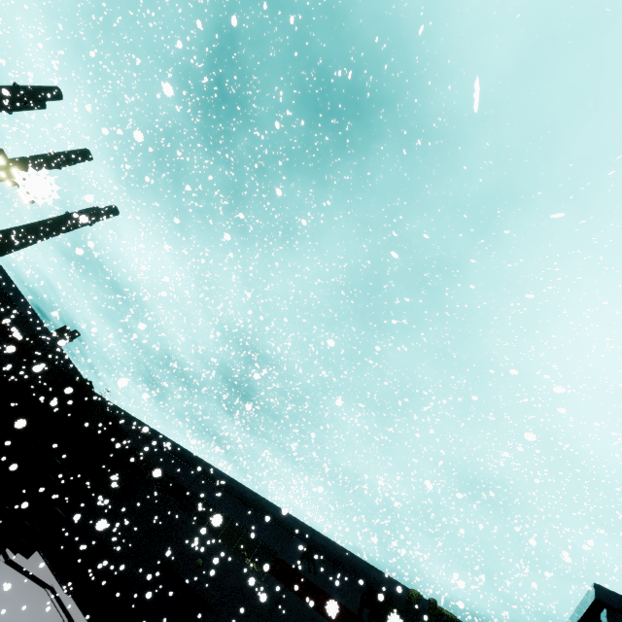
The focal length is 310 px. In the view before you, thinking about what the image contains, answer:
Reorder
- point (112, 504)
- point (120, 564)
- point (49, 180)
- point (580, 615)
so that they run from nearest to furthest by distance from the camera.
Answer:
1. point (49, 180)
2. point (580, 615)
3. point (120, 564)
4. point (112, 504)

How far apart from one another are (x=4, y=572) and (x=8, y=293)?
25860 millimetres

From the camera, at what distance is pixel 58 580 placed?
21.3m

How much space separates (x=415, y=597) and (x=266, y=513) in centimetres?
1050

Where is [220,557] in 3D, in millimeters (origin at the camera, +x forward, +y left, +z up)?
(20859, 6095, -16525)

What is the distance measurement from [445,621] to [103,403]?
3757cm

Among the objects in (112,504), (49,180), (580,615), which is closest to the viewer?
(49,180)

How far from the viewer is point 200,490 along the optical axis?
2520cm

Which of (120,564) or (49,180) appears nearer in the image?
(49,180)

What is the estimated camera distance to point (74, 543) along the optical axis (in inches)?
931

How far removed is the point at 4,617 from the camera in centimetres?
1241

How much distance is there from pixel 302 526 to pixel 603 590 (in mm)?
16521

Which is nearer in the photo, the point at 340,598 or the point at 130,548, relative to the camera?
the point at 340,598

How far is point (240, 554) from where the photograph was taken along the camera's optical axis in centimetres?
2091

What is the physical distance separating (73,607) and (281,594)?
12.8m

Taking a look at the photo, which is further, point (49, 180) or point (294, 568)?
point (294, 568)

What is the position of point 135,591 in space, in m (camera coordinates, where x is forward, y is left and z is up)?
(20.06, 11.32, -18.09)

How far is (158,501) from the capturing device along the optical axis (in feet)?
82.0

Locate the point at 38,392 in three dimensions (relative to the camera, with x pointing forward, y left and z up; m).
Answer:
(21.80, 19.11, -5.69)

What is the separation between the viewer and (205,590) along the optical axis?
63.8 feet

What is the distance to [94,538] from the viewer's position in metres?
23.7

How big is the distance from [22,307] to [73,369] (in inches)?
345

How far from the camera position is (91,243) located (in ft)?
16.4
